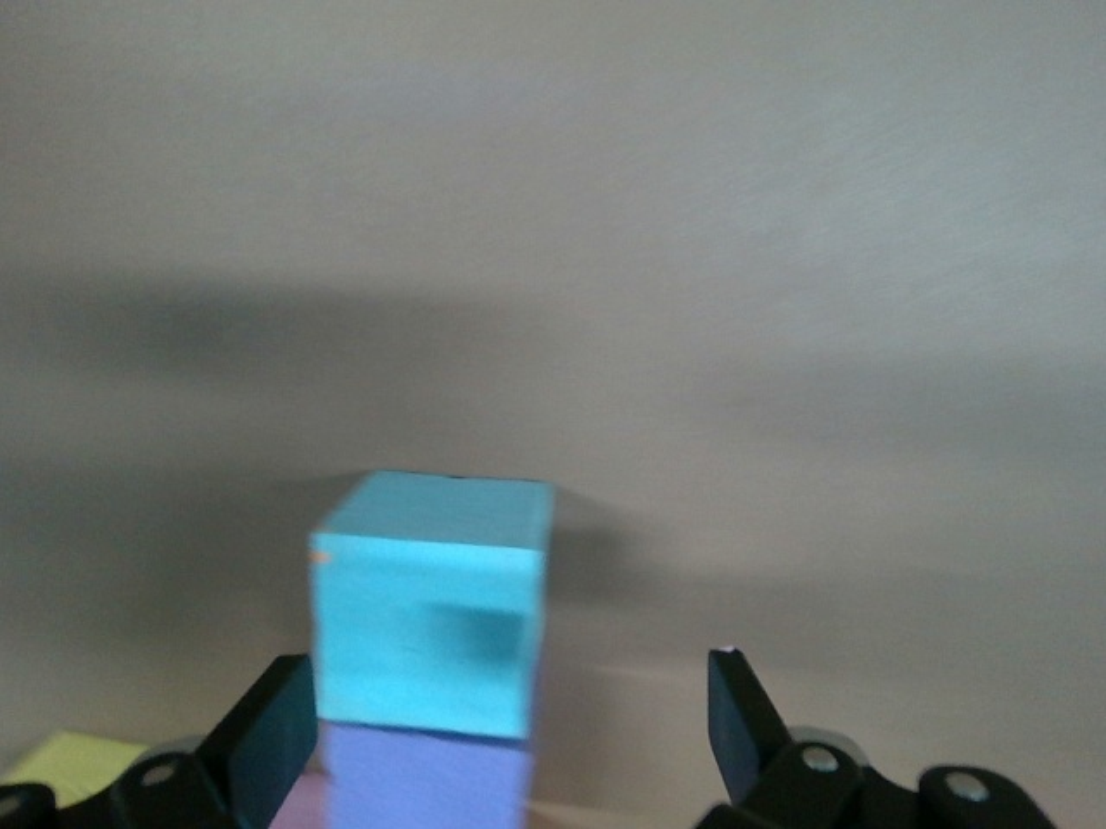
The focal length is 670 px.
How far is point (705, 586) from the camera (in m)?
0.239
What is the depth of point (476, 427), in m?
0.231
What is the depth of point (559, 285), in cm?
21.9
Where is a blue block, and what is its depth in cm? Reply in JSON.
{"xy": [393, 778], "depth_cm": 19.3}
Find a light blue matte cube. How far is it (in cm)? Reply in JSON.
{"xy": [427, 570], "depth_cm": 17.8}
